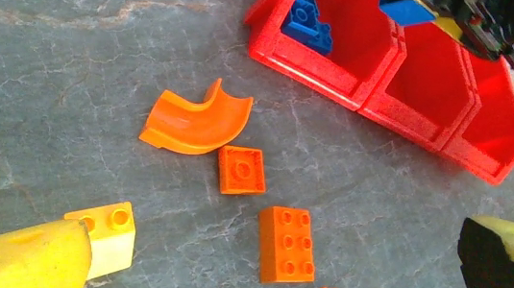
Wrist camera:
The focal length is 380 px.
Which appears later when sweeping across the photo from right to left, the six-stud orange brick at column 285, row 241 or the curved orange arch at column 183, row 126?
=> The curved orange arch.
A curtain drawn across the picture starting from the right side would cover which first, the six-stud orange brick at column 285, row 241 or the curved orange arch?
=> The six-stud orange brick.
